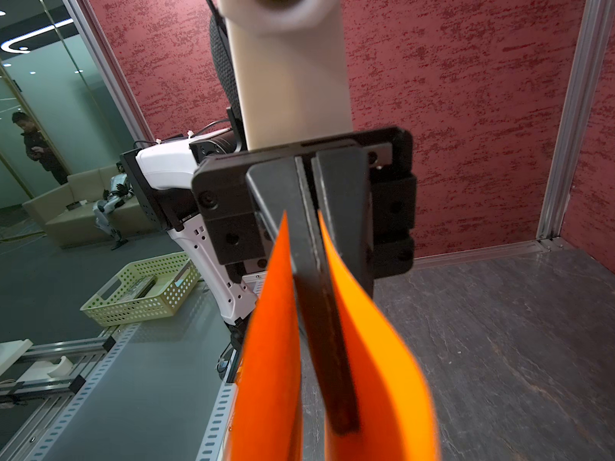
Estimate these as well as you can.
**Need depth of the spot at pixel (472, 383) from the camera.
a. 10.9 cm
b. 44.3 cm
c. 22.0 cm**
b

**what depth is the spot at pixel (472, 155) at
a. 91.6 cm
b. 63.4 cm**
b

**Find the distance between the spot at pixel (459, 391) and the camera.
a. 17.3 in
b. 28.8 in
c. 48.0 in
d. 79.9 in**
a

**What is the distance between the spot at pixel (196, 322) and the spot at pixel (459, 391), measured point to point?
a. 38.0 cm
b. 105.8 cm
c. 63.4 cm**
c

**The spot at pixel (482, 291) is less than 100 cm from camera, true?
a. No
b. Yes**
b

